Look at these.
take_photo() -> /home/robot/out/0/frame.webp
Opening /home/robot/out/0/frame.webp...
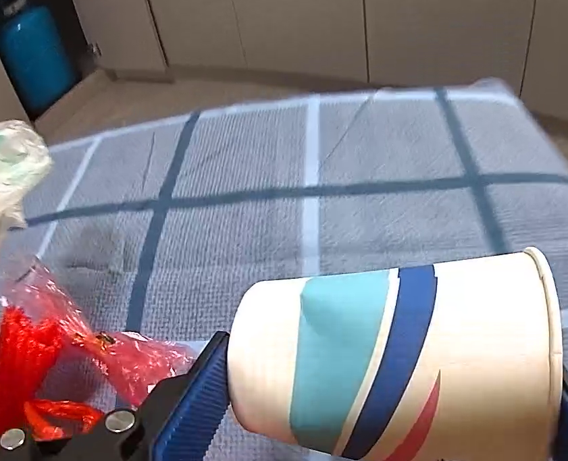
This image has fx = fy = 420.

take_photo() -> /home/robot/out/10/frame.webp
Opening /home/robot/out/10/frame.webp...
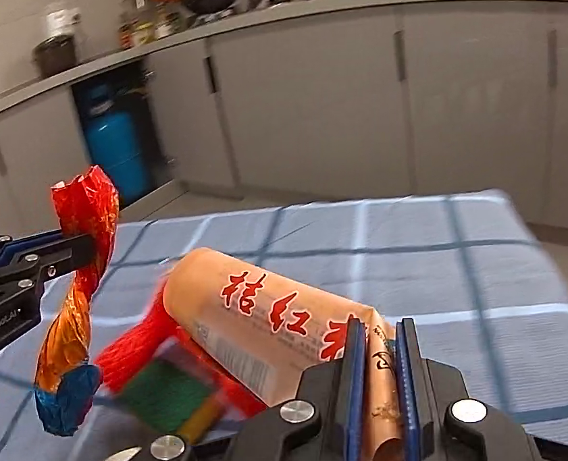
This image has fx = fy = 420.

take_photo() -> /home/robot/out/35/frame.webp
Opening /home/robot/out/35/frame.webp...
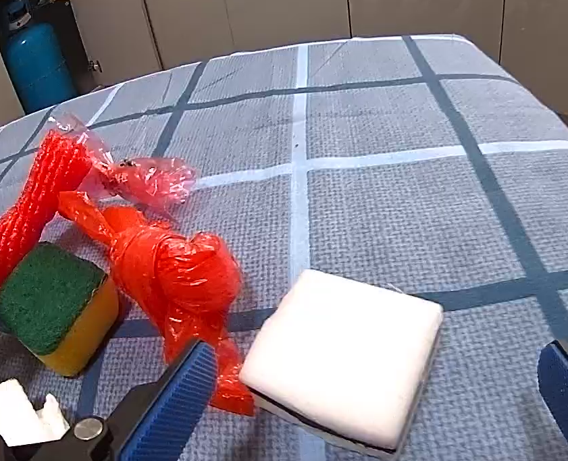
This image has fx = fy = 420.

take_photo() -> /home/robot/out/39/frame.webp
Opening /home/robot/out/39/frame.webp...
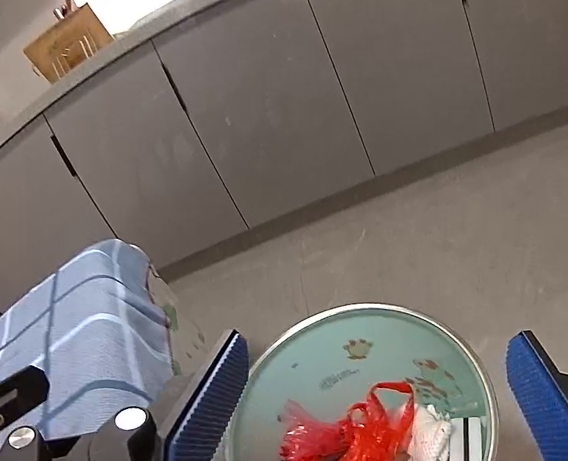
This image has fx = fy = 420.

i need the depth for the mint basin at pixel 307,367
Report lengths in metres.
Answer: Depth: 0.386 metres.
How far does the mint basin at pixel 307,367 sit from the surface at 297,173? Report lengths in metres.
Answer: About 0.894 metres, straight-line.
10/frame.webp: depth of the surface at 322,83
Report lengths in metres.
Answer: The camera is 1.310 metres from the surface at 322,83.
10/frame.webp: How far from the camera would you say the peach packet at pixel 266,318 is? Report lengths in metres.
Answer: 0.151 metres, roughly.
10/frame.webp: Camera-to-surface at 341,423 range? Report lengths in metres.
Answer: Around 0.076 metres.
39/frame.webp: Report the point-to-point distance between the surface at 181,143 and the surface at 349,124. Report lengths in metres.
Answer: Best guess: 0.489 metres.
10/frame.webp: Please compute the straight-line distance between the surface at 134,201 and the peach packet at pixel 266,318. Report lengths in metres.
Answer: It's about 2.029 metres.
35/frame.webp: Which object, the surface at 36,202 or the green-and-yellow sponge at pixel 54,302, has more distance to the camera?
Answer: The surface at 36,202 sits farther back.
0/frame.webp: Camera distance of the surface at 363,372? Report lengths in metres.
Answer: Approximately 0.094 metres.
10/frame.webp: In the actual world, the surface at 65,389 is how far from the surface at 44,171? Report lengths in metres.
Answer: It comes to 1.633 metres.
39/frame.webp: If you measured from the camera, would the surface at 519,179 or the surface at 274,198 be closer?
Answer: It's the surface at 519,179.
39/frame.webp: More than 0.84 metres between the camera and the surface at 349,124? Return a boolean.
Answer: True
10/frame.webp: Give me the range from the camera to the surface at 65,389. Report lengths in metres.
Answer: The depth is 0.199 metres.
